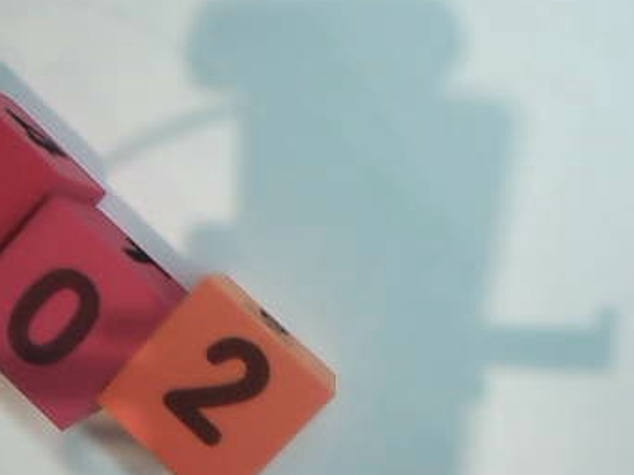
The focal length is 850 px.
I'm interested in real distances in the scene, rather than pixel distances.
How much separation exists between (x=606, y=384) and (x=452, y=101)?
0.346 ft

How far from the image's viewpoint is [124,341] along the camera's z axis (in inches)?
9.45

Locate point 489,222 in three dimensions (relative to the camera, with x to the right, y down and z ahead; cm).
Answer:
(5.6, -0.5, 29.0)

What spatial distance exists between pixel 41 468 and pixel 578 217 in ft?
0.664

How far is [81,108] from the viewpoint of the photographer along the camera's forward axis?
0.970ft

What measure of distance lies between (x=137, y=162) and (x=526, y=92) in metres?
0.132

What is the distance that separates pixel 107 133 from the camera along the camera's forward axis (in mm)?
295

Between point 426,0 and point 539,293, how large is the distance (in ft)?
0.341

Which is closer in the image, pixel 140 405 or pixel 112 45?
pixel 140 405

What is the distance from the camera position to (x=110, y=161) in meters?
0.294

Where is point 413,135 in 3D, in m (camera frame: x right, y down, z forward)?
(0.032, -0.034, 0.292)

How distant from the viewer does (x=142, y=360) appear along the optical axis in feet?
0.787

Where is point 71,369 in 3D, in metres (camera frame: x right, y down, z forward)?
(-0.071, 0.039, 0.240)

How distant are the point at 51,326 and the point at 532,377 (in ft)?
0.514

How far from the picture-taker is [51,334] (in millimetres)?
240

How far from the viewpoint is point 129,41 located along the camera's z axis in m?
0.296

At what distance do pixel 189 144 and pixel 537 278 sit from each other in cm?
12.5

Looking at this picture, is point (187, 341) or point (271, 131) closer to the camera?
point (187, 341)

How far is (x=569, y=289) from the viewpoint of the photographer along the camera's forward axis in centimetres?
28.9

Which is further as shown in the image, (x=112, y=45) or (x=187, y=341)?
(x=112, y=45)

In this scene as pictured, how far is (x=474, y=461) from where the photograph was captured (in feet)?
0.940
